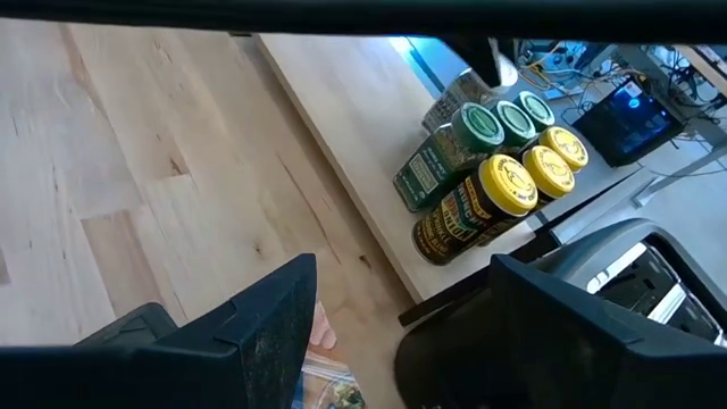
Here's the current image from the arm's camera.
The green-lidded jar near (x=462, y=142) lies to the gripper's right.
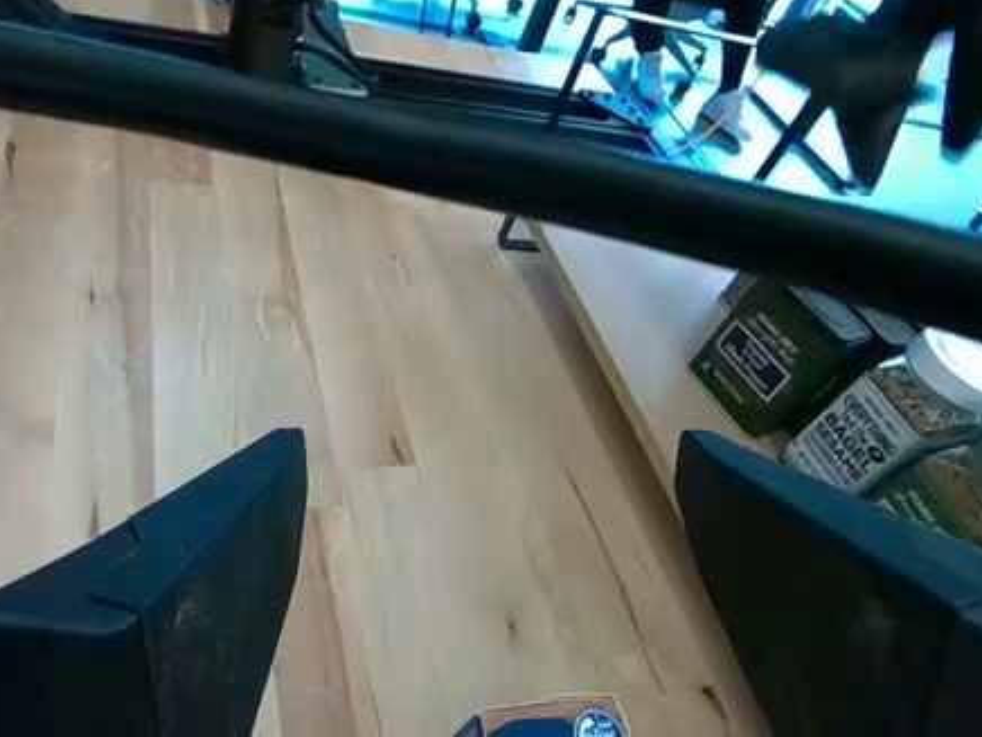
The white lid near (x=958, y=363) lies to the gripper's right.
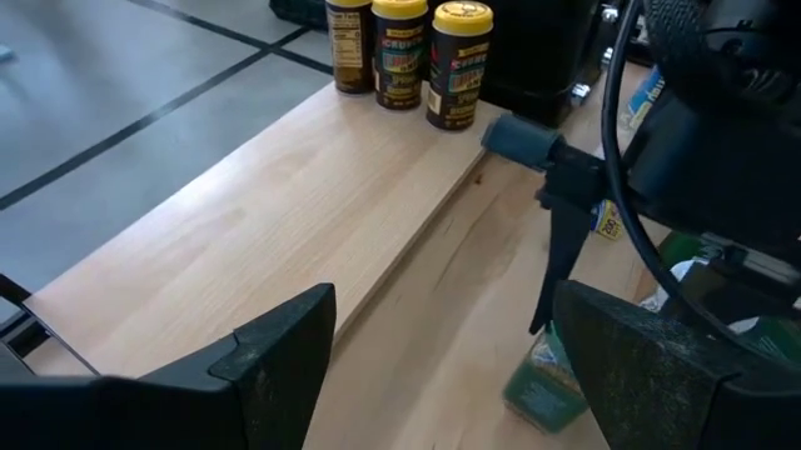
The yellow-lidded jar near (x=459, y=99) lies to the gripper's right.
